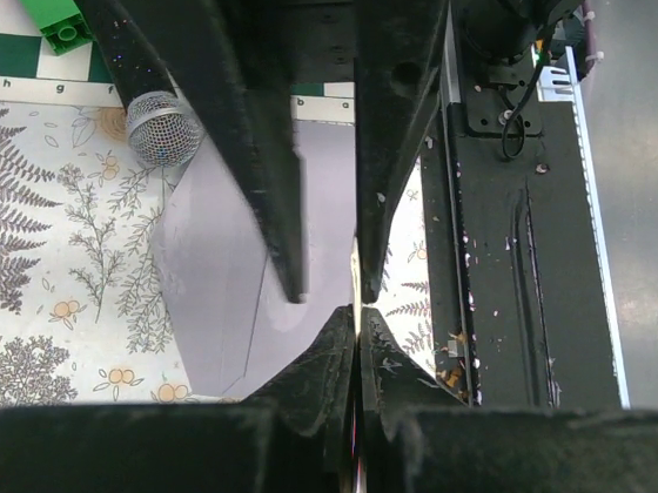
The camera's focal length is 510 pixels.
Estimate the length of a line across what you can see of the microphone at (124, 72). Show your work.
Real span ≈ 14.8 cm
Endpoints: (78, 3), (185, 163)
Span in the image = √((185 - 78)² + (163 - 3)²) = 192 px
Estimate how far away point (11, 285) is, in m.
0.350
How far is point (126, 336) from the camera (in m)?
0.356
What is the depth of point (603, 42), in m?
0.487
